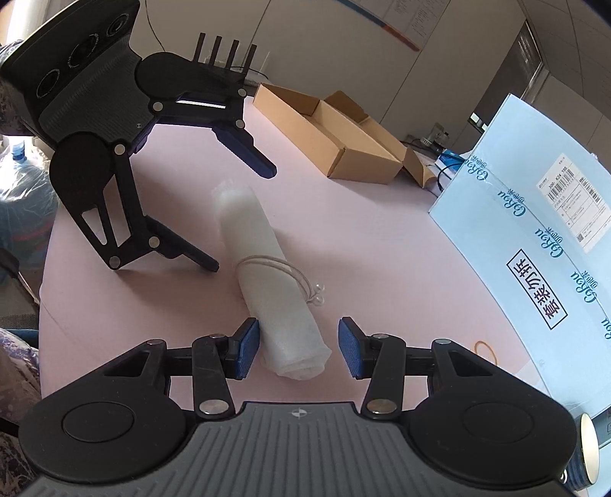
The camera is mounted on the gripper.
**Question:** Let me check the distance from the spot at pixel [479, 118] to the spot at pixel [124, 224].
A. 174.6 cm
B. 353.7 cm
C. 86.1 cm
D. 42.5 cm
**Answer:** B

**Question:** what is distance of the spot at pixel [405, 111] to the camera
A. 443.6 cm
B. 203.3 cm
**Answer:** B

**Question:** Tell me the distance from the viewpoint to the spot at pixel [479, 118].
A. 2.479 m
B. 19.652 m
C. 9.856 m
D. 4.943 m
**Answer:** A

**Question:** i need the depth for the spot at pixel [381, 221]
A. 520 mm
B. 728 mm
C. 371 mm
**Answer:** C

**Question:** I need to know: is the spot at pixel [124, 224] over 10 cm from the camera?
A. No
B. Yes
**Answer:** B

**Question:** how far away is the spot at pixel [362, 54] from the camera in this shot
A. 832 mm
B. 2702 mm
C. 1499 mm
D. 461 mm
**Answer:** C

